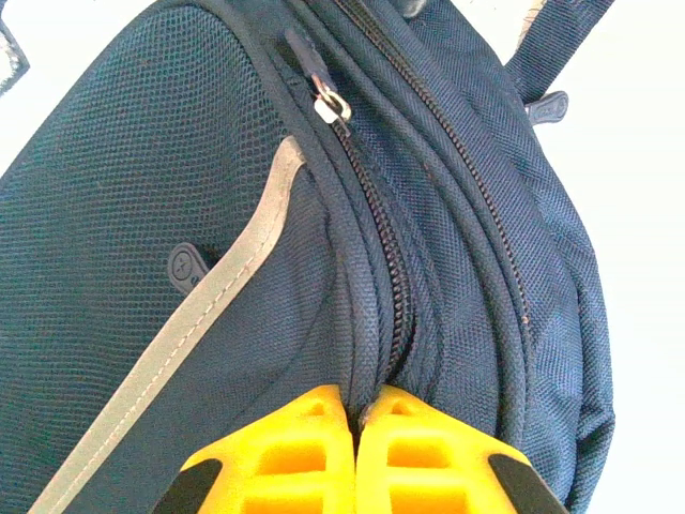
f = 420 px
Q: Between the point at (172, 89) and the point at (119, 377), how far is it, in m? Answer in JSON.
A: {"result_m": 0.092}
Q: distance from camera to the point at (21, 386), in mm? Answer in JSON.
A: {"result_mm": 153}
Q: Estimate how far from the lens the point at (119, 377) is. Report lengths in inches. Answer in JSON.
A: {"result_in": 5.3}
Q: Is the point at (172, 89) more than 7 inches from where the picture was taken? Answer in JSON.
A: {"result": false}
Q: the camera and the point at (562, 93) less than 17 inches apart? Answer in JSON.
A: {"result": true}
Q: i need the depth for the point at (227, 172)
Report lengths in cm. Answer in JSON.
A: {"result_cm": 11.2}
